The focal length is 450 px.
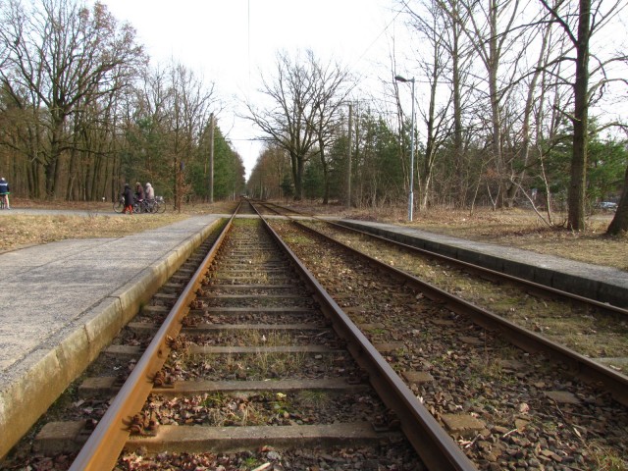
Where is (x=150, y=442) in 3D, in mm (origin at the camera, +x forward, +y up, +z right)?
(2387, -1104, -873)

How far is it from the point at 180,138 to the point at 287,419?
26.6 m

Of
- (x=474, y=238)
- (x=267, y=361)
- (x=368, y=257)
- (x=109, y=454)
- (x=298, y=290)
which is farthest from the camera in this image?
(x=474, y=238)

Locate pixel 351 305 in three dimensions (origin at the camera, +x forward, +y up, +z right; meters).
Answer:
(5.59, -0.88, 0.47)

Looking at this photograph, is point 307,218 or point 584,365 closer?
point 584,365

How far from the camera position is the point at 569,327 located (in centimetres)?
491

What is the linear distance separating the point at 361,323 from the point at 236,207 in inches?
1498

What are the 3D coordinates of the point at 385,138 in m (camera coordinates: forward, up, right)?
(42.00, 9.09, 6.69)

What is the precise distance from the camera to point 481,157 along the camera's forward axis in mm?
27031

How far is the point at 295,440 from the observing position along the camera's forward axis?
2463 mm

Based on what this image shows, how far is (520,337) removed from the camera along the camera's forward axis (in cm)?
423

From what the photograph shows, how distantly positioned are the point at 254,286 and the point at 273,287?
278 millimetres

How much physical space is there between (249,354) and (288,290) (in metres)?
2.52

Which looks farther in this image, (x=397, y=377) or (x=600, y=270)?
(x=600, y=270)

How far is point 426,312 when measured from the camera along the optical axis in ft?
17.7

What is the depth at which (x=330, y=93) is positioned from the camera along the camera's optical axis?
42656mm

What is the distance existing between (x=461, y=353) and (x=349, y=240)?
9497 millimetres

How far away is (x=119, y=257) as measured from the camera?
7.61 m

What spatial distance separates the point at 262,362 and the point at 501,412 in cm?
178

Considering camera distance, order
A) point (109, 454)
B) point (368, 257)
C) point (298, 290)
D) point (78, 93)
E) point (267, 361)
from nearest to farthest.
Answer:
point (109, 454)
point (267, 361)
point (298, 290)
point (368, 257)
point (78, 93)

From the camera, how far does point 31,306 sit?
14.3 ft

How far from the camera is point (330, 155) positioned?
4866cm

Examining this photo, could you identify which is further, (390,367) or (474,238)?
(474,238)
